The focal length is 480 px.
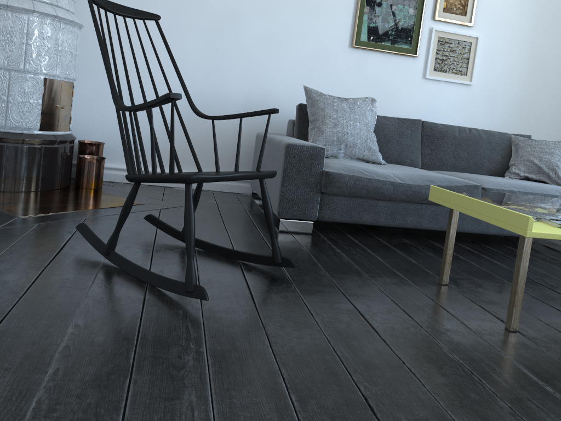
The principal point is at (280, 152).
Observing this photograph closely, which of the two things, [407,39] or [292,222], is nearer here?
[292,222]

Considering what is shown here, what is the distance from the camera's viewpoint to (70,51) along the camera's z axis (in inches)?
115

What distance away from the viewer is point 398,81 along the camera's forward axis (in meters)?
3.85

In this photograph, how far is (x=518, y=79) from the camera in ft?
13.4

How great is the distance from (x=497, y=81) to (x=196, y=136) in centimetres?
253

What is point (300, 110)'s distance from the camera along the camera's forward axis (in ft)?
11.0

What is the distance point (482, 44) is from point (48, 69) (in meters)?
3.25

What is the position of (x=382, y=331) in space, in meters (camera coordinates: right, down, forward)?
(0.31, 0.54, 1.47)

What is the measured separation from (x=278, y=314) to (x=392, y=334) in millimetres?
352

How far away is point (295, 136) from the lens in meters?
3.33

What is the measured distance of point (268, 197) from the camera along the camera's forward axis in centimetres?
189

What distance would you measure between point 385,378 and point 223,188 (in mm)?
2548

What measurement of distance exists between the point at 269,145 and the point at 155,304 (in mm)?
1615

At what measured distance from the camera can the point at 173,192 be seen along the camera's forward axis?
3348 millimetres

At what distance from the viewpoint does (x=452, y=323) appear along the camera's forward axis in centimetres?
160

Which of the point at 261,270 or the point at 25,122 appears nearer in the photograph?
the point at 261,270

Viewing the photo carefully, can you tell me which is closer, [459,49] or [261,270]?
[261,270]

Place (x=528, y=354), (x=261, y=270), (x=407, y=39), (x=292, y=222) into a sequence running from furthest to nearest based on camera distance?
(x=407, y=39), (x=292, y=222), (x=261, y=270), (x=528, y=354)

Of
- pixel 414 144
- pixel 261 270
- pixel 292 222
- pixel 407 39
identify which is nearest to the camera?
pixel 261 270

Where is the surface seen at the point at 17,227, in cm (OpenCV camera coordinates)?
(-113, 32, 207)

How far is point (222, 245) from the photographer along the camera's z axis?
7.18 ft

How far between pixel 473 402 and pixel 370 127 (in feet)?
7.14

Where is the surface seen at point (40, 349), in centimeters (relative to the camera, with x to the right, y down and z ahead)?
(-56, 46, 113)
